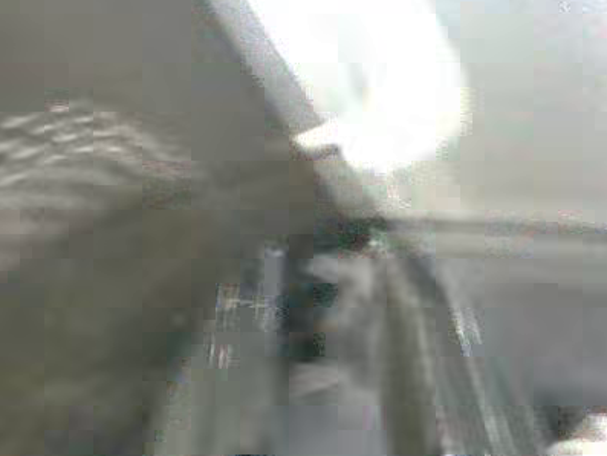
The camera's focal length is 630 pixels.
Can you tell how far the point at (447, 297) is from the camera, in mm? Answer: about 90 millimetres
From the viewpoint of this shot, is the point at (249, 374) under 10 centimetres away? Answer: yes
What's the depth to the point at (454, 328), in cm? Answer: about 8.4 centimetres
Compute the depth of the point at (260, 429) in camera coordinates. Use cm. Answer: about 7.2 centimetres
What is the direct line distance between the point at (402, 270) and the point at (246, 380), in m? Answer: about 0.031 metres
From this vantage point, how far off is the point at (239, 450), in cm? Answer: about 6.9 centimetres
